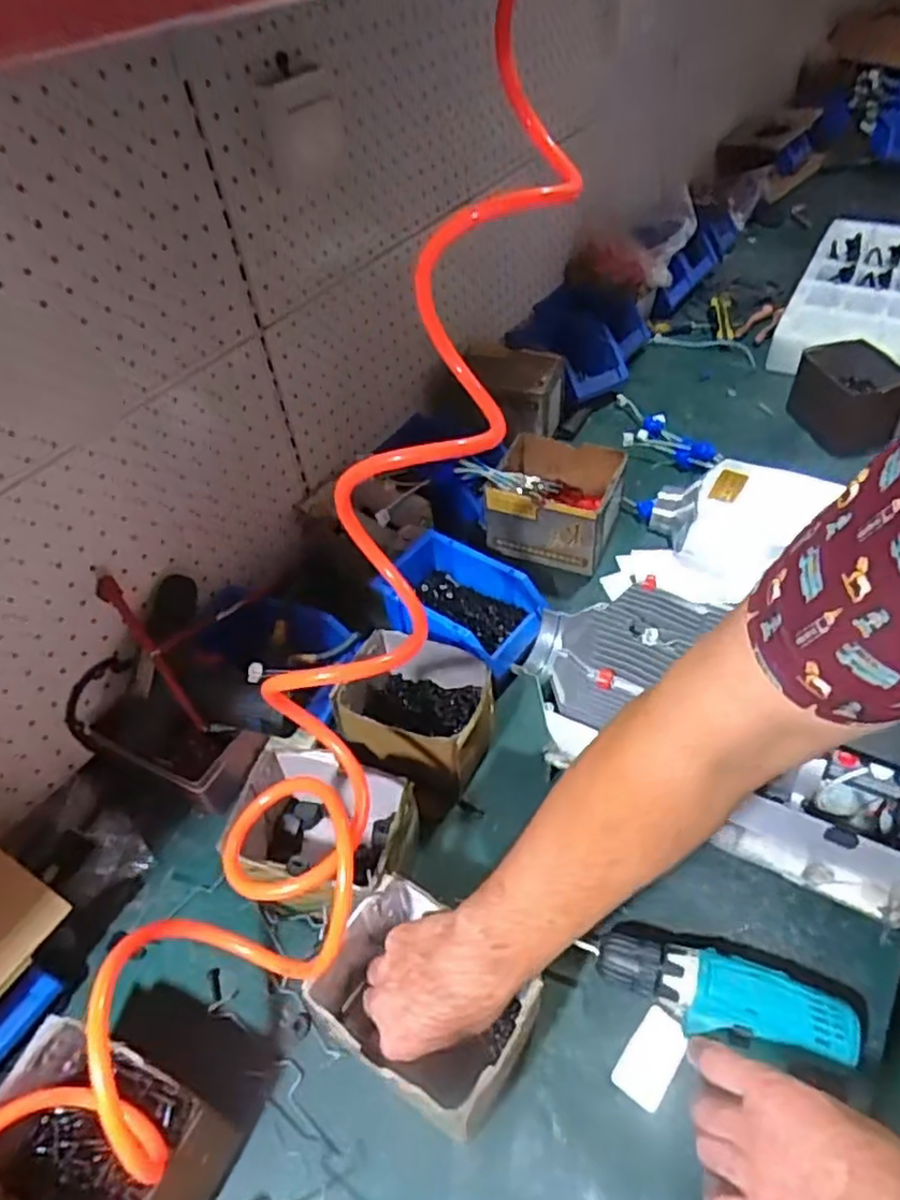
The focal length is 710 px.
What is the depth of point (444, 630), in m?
0.790
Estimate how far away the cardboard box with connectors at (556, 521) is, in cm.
92.3
